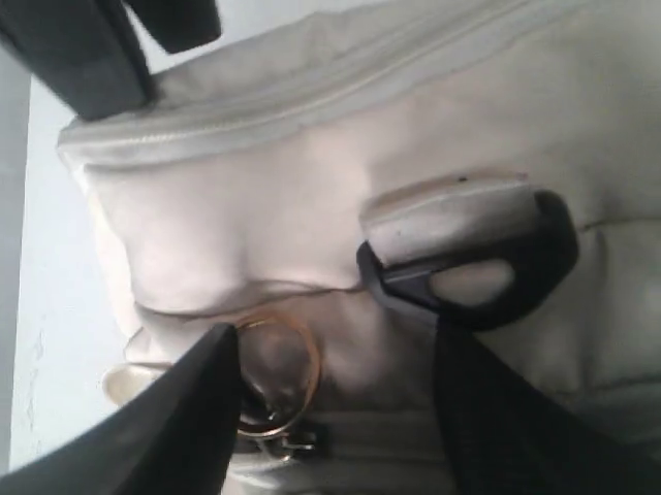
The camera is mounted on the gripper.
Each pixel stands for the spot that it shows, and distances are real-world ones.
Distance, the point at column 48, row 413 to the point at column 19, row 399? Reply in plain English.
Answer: The 3D distance between the point at column 48, row 413 and the point at column 19, row 399 comes to 4 cm.
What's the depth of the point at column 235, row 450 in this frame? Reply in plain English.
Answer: The point at column 235, row 450 lies at roughly 12 cm from the camera.
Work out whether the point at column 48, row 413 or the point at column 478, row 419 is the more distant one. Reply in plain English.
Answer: For the point at column 48, row 413 versus the point at column 478, row 419, the deeper object is the point at column 48, row 413.
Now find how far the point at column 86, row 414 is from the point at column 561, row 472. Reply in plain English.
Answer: As the crow flies, the point at column 561, row 472 to the point at column 86, row 414 is 36 cm.
